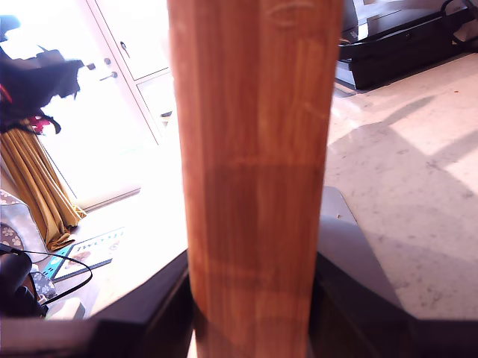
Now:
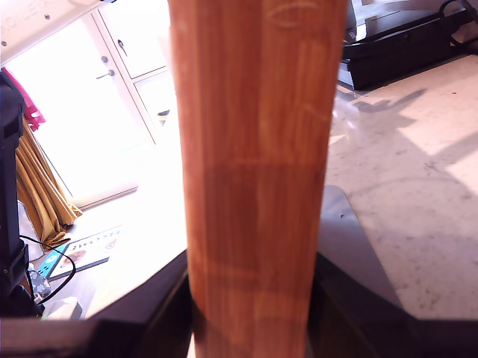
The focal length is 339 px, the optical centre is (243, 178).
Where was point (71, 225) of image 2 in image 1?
[75, 227]
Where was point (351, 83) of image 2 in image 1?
[353, 83]
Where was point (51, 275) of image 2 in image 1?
[56, 276]
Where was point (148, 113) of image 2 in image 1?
[151, 115]
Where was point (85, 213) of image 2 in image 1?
[89, 215]
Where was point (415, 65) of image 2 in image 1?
[417, 64]
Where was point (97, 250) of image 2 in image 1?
[101, 252]
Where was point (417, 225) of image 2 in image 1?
[419, 224]
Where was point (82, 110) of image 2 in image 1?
[85, 112]
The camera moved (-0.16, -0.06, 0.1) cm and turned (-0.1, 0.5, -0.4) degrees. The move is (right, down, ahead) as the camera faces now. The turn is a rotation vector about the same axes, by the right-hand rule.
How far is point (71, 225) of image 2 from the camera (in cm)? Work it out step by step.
Same point in image 1: (75, 227)
Lens distortion: small
Without the rotation = (75, 227) rotated by (0.1, -0.5, 0.4) degrees = (71, 225)
Shift in x = 71 − 71 = 0 px, too small to triangulate
Estimated depth ≈ 277.9 cm
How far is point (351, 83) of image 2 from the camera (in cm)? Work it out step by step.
Same point in image 1: (353, 83)
Lens distortion: small
Without the rotation = (353, 83) rotated by (0.1, -0.5, 0.4) degrees = (350, 83)
Shift in x = 350 − 351 = -1 px, too small to triangulate
Estimated depth ≈ 63.5 cm
